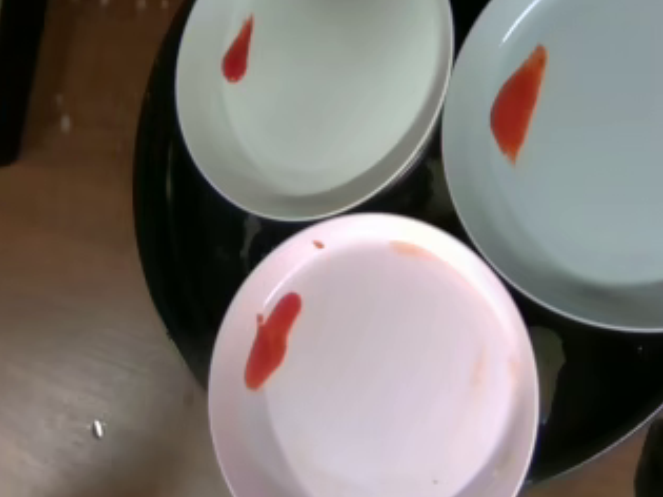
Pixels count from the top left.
Estimate the true distance between the point at <476, 289> and the point at <13, 363>. Give it in cm. Format: JSON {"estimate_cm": 38.6}
Estimate the true distance between the point at <409, 91> and the point at <15, 363>. Give it in cm. Format: JSON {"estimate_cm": 38.0}
Estimate the true distance between the point at <323, 411> and the point at <173, 257>. Give it in cm. Format: JSON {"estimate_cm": 14.6}
Depth estimate for the point at <173, 257>, please. Give it in cm. Format: JSON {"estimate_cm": 45.7}
Along the optical axis, what's the offset from the point at <584, 95> to the point at <13, 363> in cm? Format: JSON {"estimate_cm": 21.0}
